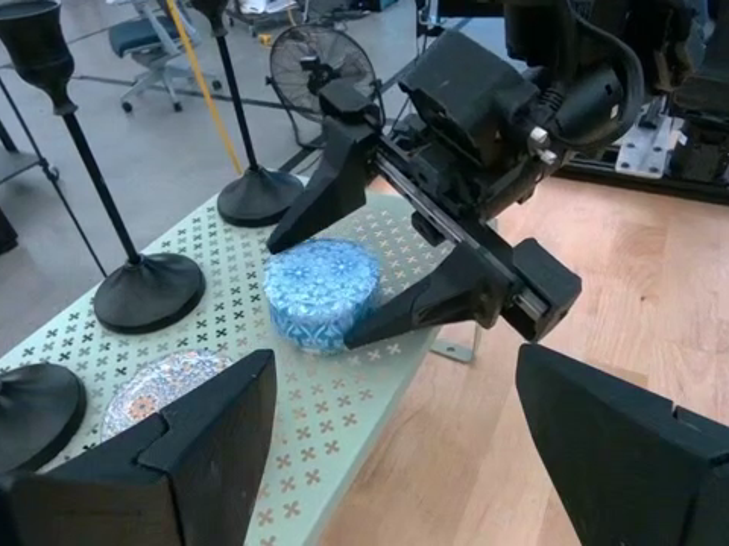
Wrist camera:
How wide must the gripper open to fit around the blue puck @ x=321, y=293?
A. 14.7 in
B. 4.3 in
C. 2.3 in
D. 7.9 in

C. 2.3 in

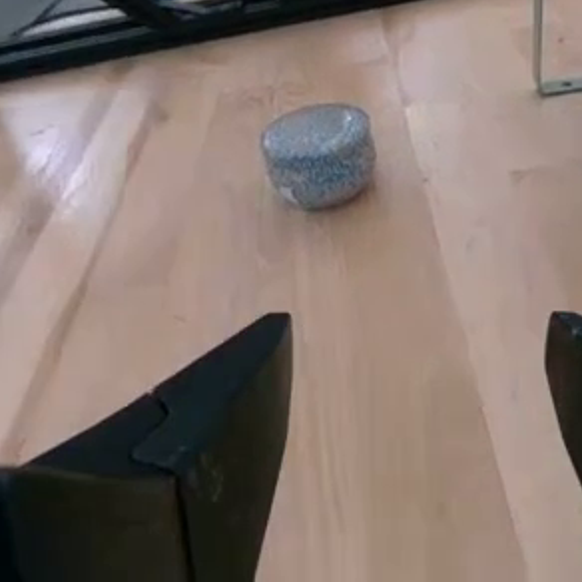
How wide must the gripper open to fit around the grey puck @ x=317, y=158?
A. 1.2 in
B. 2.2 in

B. 2.2 in

